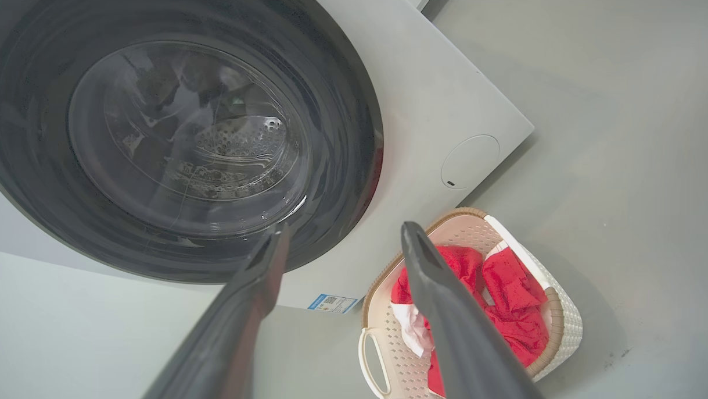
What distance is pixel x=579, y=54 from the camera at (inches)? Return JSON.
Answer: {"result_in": 21.1}
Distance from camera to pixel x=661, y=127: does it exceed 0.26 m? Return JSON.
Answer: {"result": true}
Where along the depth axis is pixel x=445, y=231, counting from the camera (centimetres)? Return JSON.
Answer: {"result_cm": 47.2}
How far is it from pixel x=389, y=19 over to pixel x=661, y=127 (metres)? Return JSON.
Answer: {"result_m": 0.406}
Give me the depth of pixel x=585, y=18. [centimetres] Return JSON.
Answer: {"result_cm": 55.5}
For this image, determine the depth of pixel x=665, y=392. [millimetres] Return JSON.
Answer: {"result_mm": 279}
